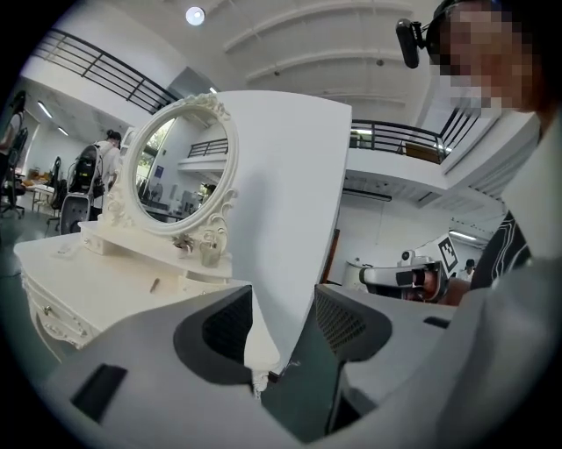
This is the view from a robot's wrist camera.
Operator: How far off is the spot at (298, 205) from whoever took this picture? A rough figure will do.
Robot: I'd estimate 0.75 m.
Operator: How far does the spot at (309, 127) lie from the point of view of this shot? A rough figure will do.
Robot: 0.81 m.
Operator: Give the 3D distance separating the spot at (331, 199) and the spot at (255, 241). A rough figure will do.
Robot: 0.52 m
